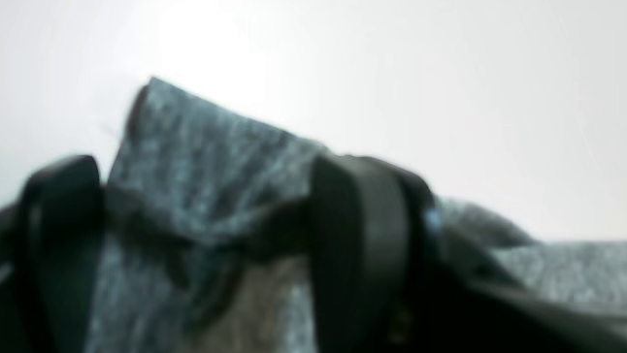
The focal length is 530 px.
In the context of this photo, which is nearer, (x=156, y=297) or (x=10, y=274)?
(x=10, y=274)

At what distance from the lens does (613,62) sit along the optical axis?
0.228 m

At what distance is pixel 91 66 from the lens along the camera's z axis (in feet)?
0.430

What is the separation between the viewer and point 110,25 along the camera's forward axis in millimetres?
136

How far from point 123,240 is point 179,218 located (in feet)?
0.048

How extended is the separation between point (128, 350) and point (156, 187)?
40mm

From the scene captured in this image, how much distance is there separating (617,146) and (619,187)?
0.051ft

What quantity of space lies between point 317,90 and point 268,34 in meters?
0.022

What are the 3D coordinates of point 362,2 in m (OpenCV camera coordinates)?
(0.014, -0.054, 0.177)

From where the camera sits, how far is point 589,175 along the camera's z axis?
210 mm

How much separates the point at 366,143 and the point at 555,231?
77mm

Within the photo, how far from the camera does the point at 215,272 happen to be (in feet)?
0.420

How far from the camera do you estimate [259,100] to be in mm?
153

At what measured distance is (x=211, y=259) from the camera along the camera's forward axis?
0.128 metres

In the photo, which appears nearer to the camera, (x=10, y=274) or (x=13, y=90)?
(x=10, y=274)

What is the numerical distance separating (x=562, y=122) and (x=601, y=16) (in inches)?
1.98

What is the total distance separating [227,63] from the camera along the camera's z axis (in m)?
0.150

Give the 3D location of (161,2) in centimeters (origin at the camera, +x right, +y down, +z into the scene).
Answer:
(-4.2, -4.8, 14.4)

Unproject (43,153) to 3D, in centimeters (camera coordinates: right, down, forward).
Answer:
(-6.6, -0.6, 12.1)

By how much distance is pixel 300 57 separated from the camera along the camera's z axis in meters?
0.162
